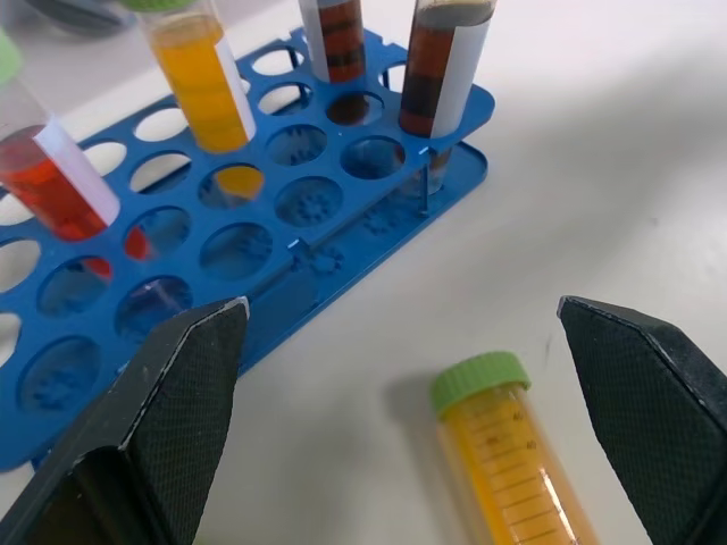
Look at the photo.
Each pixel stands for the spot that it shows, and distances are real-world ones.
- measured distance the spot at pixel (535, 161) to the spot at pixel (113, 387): 22.8 cm
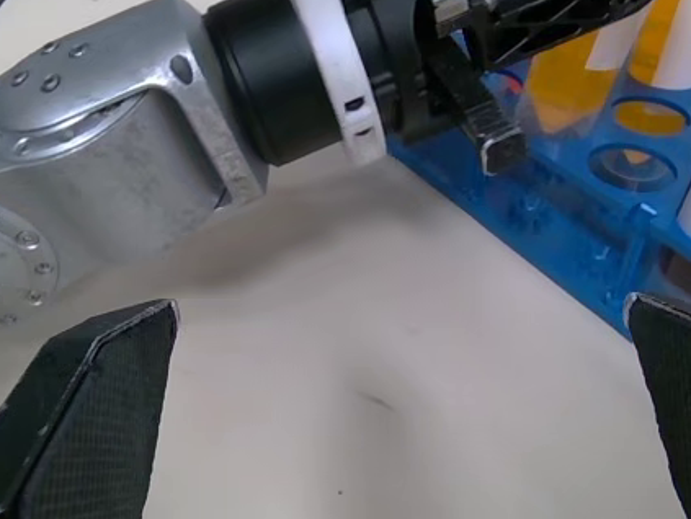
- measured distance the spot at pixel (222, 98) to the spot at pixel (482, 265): 12.4 cm
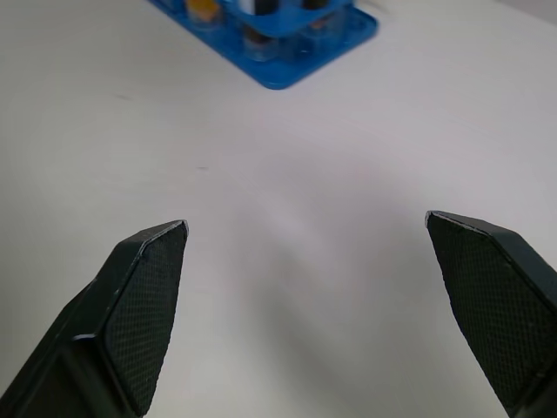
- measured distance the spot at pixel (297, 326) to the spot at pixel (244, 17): 18.7 cm
